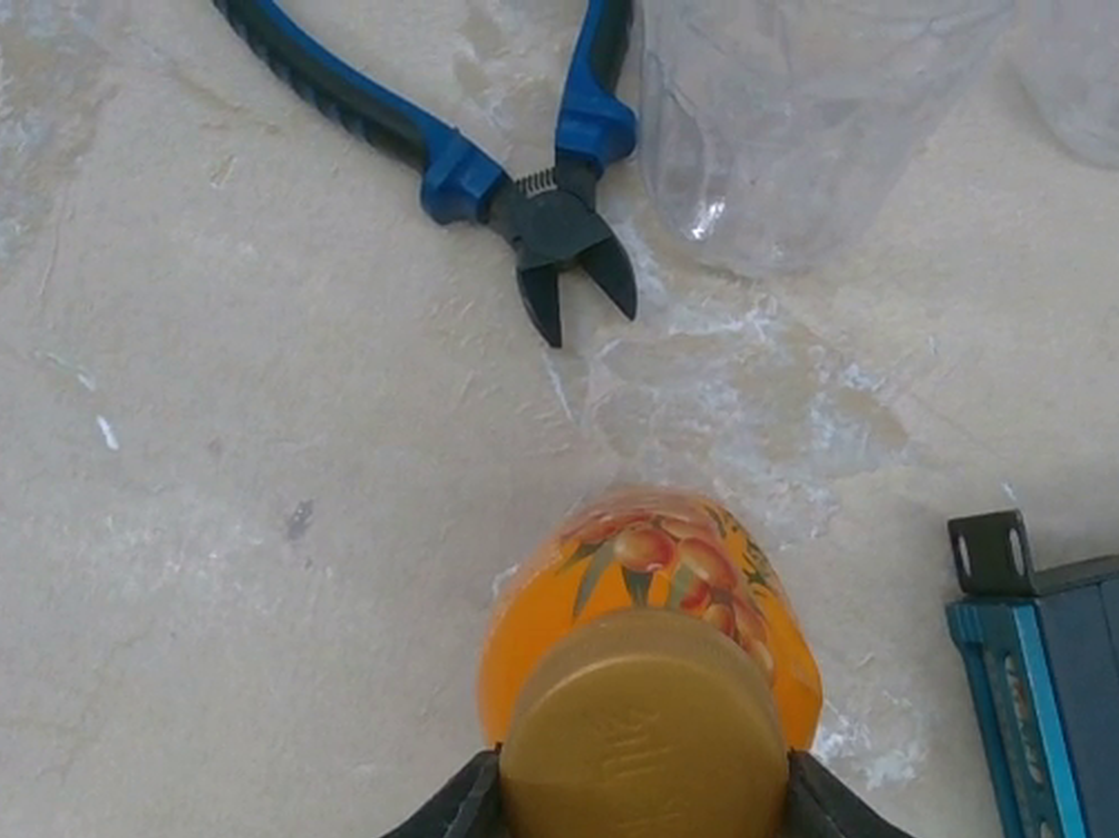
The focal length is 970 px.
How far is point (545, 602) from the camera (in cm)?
15.6
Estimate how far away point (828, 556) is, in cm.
25.5
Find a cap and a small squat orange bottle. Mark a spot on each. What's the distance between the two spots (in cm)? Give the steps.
Cap: pixel (640, 756), depth ≈ 12.2 cm
Small squat orange bottle: pixel (647, 663), depth ≈ 12.1 cm
Gap in the image plane ≈ 1.2 cm
Depth gap = 12.2 - 12.1 = 0.1 cm
Straight-line distance = √(gap in the image plane² + depth gap²) = √(1.2² + 0.1²) = 1.2 cm
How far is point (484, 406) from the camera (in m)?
0.250
